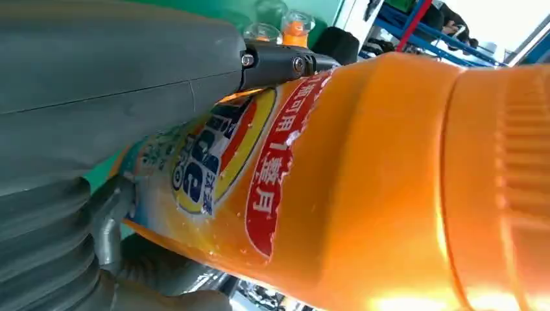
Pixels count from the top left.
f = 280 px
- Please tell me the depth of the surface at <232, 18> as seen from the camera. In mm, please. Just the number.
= 429
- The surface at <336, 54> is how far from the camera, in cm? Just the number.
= 75.9
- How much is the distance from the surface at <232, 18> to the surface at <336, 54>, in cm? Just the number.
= 40.8
